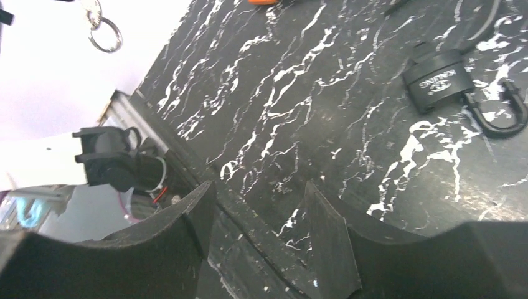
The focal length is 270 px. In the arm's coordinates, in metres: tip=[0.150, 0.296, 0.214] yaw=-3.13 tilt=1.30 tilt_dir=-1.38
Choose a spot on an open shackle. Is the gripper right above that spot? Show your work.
Open shackle: pixel (494, 115)
Where the gripper would land: (355, 221)
Error right in the image: about 0.149 m
Error up in the image: about 0.090 m
Image right, in the arm's axes = (cos(yaw), sin(yaw)) = (cos(-3.13), sin(-3.13)) = (-1.000, -0.012)
Image up, in the arm's axes = (-sin(yaw), cos(yaw)) = (0.012, -1.000)
Move = error right * image right + error up * image up = 0.149 * (-1.000, -0.012) + 0.090 * (0.012, -1.000) = (-0.148, -0.092) m
Target = tip + move = (0.150, 0.296) + (-0.148, -0.092) = (0.002, 0.204) m
Distance to move = sqrt((-0.148)^2 + (-0.092)^2) = 0.174 m
Lined up (within 0.02 m)? 0.174 >= 0.02, so no
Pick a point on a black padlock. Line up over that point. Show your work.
Black padlock: pixel (436, 77)
Where the gripper would land: (355, 221)
Error right in the image: about 0.110 m
Error up in the image: about 0.134 m
Image right, in the arm's axes = (cos(yaw), sin(yaw)) = (cos(-3.13), sin(-3.13)) = (-1.000, -0.012)
Image up, in the arm's axes = (-sin(yaw), cos(yaw)) = (0.012, -1.000)
Move = error right * image right + error up * image up = 0.110 * (-1.000, -0.012) + 0.134 * (0.012, -1.000) = (-0.108, -0.135) m
Target = tip + move = (0.150, 0.296) + (-0.108, -0.135) = (0.042, 0.161) m
Distance to move = sqrt((-0.108)^2 + (-0.135)^2) = 0.173 m
Lined up before moving (within 0.02 m)? 0.173 >= 0.02, so no
